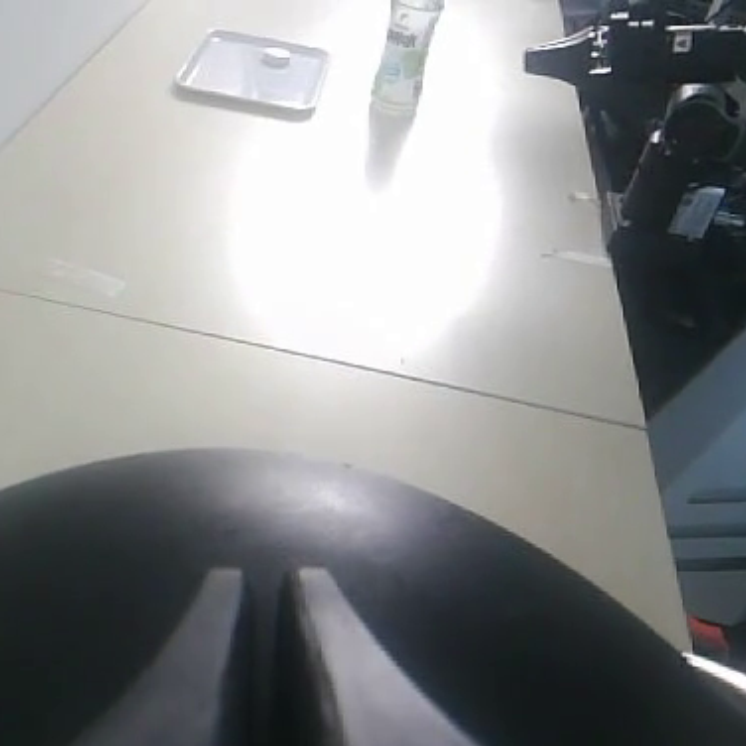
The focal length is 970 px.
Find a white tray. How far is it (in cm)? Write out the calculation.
Location: (252, 72)
Edges: (187, 61), (321, 86)
Apparent span = sqrt((321 - 187)**2 + (86 - 61)**2) = 136 px
Actual span ~ 17.7 cm
Distance from the camera = focal length * actual span / apparent span = 970 * 17.7 / 136 = 126.2 cm
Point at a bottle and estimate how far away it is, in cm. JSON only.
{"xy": [401, 52], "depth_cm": 120.1}
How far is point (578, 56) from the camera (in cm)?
114.8
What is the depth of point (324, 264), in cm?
93.2
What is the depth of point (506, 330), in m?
0.872
